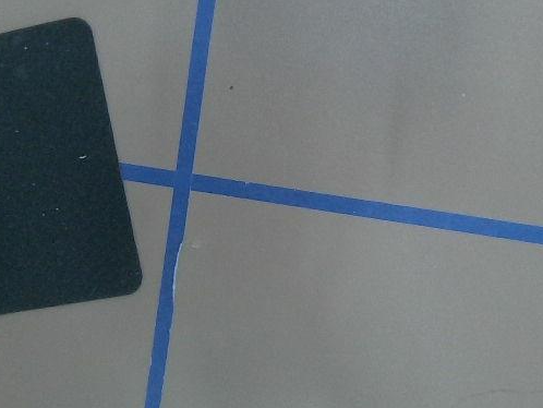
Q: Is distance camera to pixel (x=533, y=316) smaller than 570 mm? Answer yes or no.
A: yes
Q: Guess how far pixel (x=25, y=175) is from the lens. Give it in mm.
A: 306 mm
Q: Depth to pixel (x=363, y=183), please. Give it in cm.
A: 29 cm
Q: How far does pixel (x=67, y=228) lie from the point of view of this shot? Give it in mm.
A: 307 mm
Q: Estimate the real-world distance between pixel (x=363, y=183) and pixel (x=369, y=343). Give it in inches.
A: 4 in
